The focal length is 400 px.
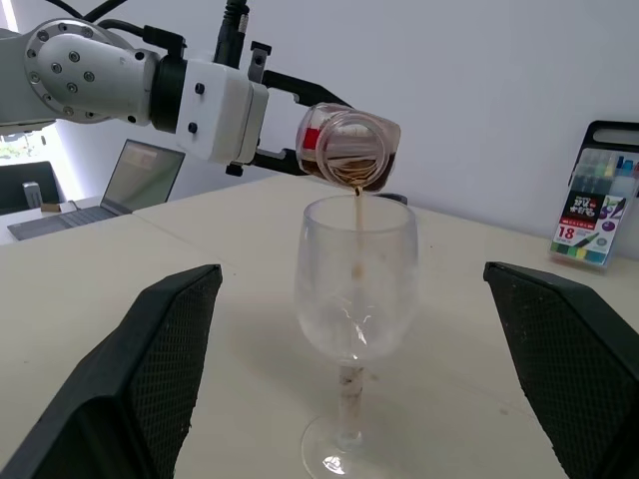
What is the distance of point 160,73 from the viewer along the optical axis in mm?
232

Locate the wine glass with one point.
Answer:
(355, 289)

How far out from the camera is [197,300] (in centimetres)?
8.4

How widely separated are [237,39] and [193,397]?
0.196 metres

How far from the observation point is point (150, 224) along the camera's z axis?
68.1 centimetres

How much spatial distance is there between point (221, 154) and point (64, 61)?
0.111 meters

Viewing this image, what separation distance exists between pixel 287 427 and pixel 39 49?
28.8 cm

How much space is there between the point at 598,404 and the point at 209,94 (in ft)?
0.613

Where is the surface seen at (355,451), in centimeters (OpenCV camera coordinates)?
(2.9, 14.7, 27.5)

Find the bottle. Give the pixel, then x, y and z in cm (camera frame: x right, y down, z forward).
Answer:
(345, 147), at (1.7, -4.8, 20.6)

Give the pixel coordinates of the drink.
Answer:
[357,215]

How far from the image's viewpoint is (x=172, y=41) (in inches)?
9.23

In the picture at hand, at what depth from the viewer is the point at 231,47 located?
0.214 metres

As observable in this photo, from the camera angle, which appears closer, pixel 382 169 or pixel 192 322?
pixel 192 322

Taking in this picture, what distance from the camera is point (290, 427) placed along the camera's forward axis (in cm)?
29.4

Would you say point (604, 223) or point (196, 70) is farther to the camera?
point (604, 223)

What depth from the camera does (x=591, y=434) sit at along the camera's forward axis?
0.213 feet

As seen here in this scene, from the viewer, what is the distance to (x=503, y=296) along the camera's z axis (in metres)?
0.095

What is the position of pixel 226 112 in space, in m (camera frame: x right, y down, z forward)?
(-0.042, -0.061, 0.190)
